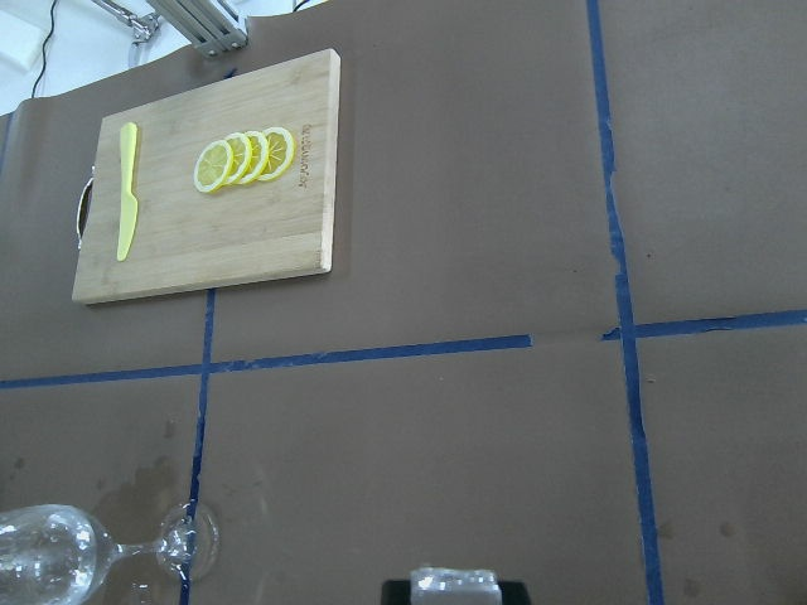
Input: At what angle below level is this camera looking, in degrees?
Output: 62
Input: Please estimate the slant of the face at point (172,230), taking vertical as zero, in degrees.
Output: 90
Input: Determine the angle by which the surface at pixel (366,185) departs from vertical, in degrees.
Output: 90
